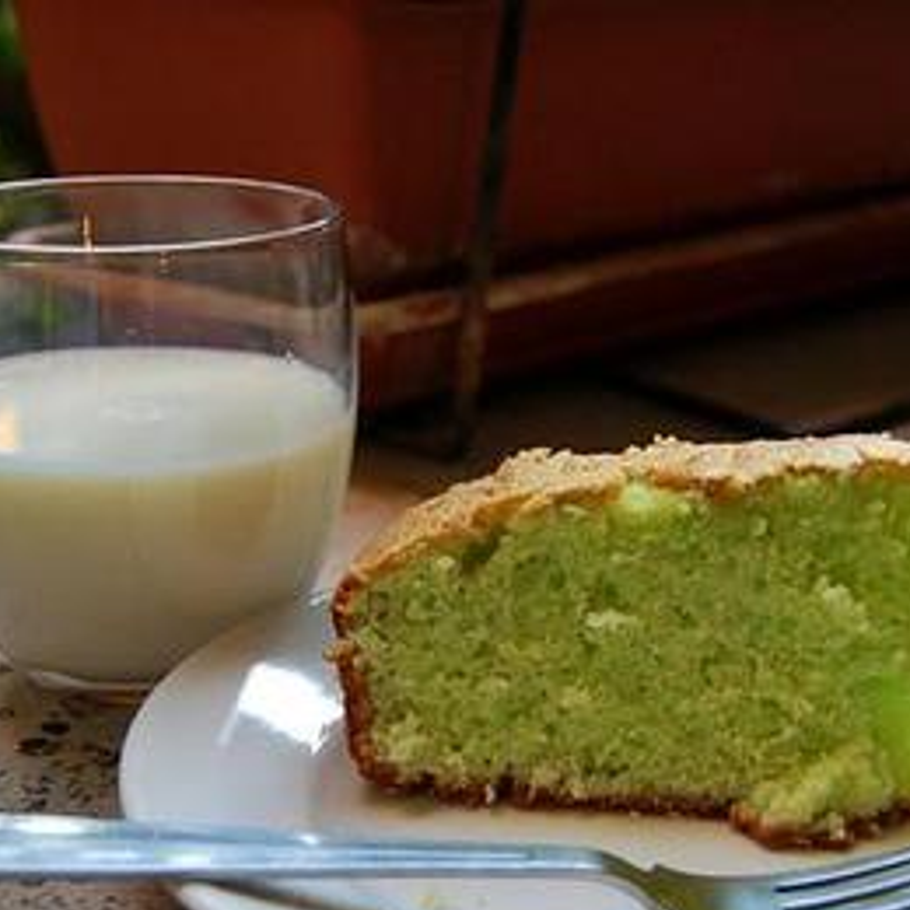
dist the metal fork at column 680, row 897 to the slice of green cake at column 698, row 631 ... 0.059 m.
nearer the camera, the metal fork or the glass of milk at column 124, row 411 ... The metal fork.
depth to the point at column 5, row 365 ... 0.510 m.
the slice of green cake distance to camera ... 0.470 m.
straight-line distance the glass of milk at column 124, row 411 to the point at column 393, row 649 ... 0.070 m.
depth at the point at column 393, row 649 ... 0.470 m.
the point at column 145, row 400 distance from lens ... 0.503 m.
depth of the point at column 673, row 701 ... 0.473 m.
